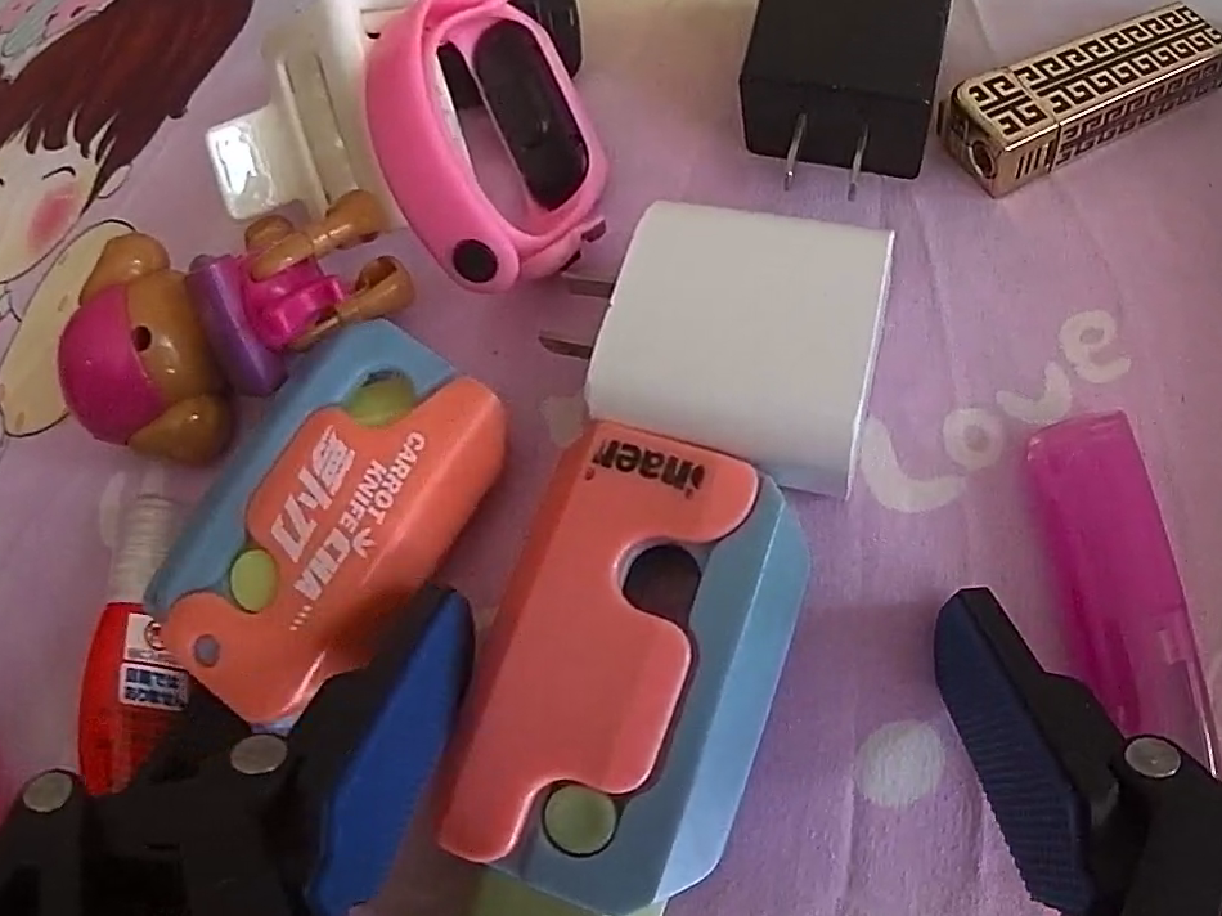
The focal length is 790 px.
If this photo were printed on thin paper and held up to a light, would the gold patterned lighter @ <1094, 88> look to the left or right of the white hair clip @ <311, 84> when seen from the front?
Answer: right
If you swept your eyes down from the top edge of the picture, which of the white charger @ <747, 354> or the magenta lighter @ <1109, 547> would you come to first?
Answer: the white charger
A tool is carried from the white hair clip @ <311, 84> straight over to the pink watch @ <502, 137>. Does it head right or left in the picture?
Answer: right
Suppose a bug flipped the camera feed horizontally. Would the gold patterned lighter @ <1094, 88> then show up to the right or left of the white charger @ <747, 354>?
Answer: left
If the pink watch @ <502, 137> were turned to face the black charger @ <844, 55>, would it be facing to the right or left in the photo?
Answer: right
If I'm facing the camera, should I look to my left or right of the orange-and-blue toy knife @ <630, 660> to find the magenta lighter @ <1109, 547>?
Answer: left
